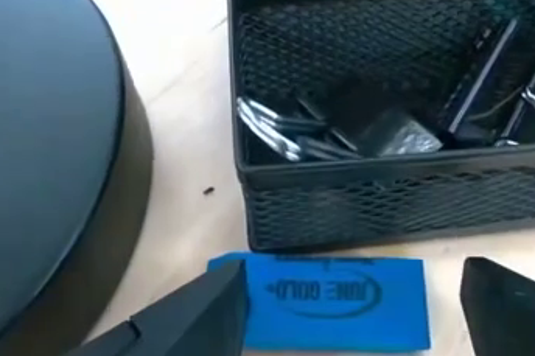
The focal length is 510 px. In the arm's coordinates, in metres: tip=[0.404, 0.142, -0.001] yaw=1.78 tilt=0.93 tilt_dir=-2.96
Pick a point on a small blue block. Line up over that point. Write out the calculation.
Small blue block: pixel (330, 302)
Spot straight below the gripper: (358, 283)
Gap right in the image ~ -0.006 m
Gap up in the image ~ -0.005 m
Image right, in the arm's axes = (cos(yaw), sin(yaw)) = (cos(1.78), sin(1.78)) = (-0.208, 0.978)
Image up, in the arm's axes = (-sin(yaw), cos(yaw)) = (-0.978, -0.208)
Move = gap right * image right + gap up * image up = -0.006 * (-0.208, 0.978) + (-0.005) * (-0.978, -0.208) = (0.006, -0.005) m
New position = tip + move = (0.404, 0.142) + (0.006, -0.005) = (0.410, 0.137) m
Distance to move = sqrt(0.006**2 + (-0.005)**2) = 0.008 m
Lined up before moving (within 0.02 m)? 0.008 < 0.02, so yes
